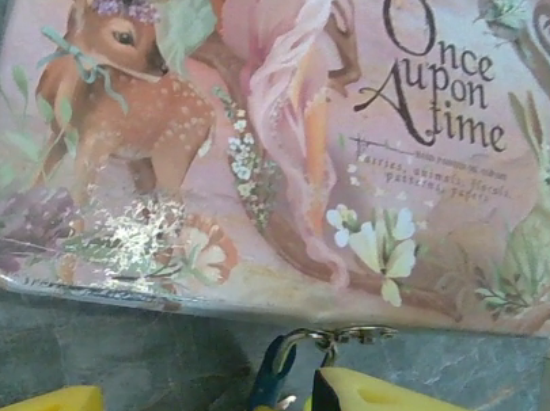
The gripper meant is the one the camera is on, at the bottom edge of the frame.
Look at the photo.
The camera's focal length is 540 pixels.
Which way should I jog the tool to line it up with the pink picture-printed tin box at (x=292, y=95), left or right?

Right.

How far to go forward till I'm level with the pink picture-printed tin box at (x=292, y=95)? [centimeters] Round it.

9 centimeters.

